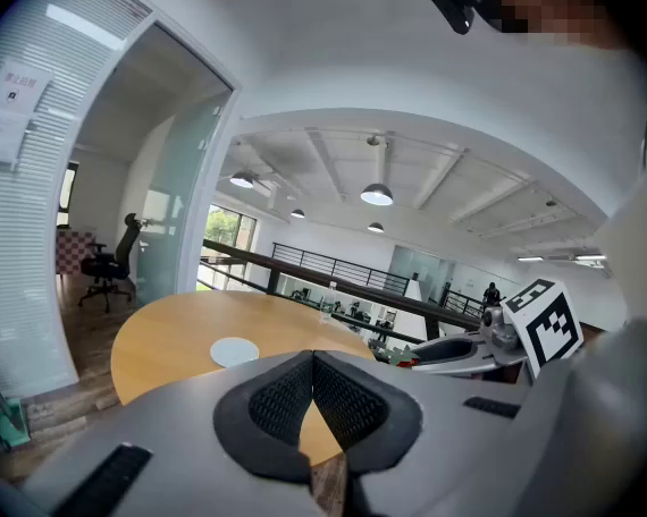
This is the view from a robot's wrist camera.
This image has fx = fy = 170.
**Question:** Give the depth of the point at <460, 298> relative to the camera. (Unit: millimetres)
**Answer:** 5394 mm.

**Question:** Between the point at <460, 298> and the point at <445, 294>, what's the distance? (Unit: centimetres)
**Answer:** 60.9 cm.

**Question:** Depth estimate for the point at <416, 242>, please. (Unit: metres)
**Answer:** 5.943 m.

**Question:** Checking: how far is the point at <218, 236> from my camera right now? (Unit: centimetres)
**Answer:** 521.3 cm.

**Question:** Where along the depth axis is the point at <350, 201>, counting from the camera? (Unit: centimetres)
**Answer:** 641.0 cm.

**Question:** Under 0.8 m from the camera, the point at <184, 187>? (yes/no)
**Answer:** No.

